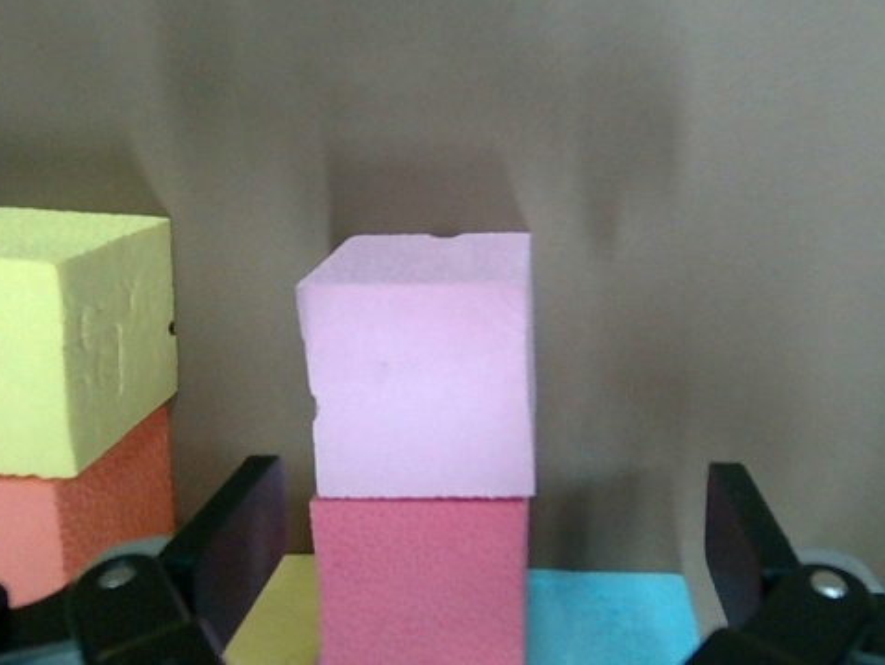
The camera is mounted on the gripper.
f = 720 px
Question: Depth of the pink block located at (415, 321) from the viewer?
Answer: 17.7cm

Question: Can you confirm the jaws are lined up with the light blue block located at (587, 617) to within 4cm? (Y/N)
Answer: N

Question: What left-right shift would put the TCP in line with the pink block located at (415, 321)?
Answer: Left: 2.1cm

Question: Would a 1cm advance of the TCP along its approach vector fall short of the yellow block located at (58, 295)? (Y/N)
Answer: Y

Question: how much do we shift the wrist sideways to center the fingers on the red block located at (28, 534)
Answer: Left: 13.3cm

Question: From the jaws, how far left or right is the yellow block located at (58, 295)?
Answer: Left: 11.4cm

Question: Would the hand remain short of the red block located at (28, 534) following a 5cm forward move along its axis? (Y/N)
Answer: N

